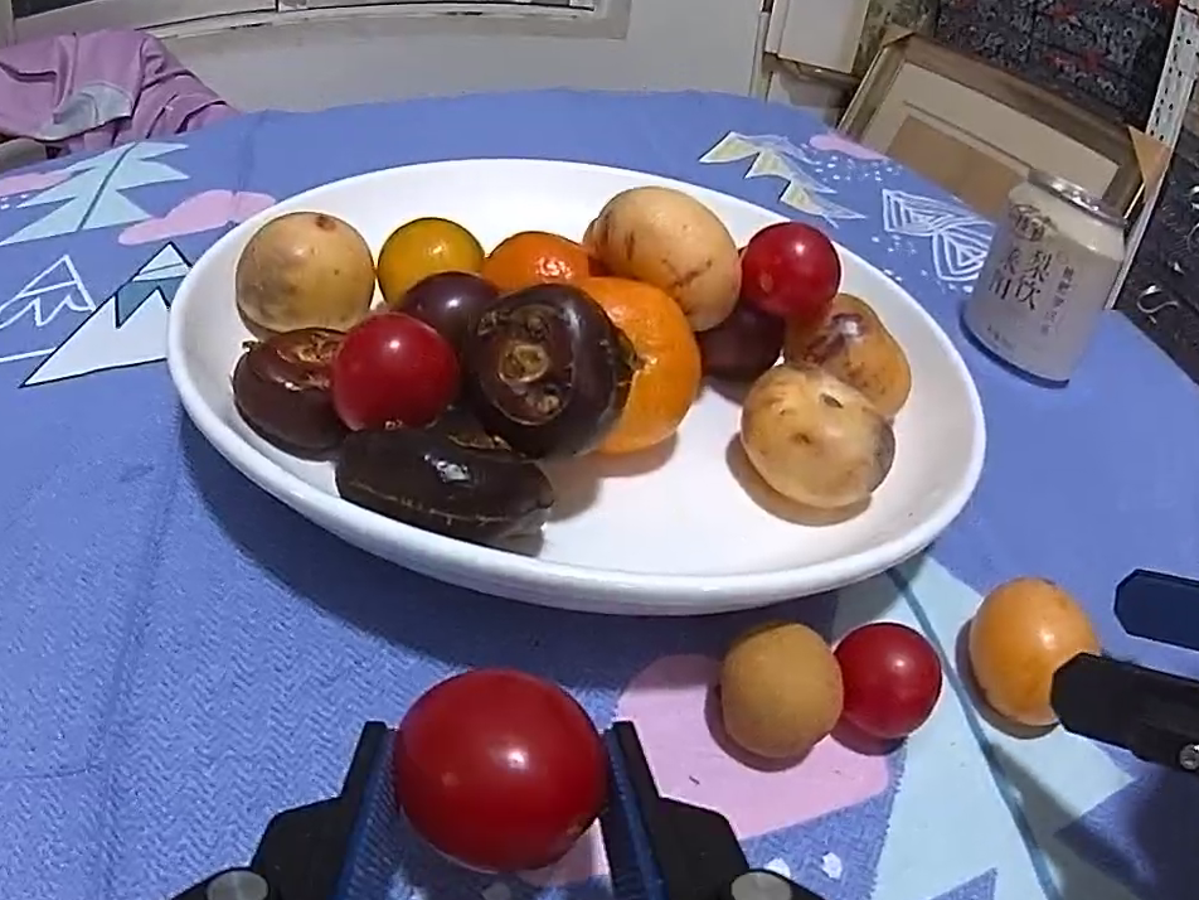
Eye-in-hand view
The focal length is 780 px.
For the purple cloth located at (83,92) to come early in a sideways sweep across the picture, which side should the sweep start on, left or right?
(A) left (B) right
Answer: (A) left
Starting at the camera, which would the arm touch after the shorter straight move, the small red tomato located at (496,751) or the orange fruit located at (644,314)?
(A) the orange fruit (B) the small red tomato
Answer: (B) the small red tomato
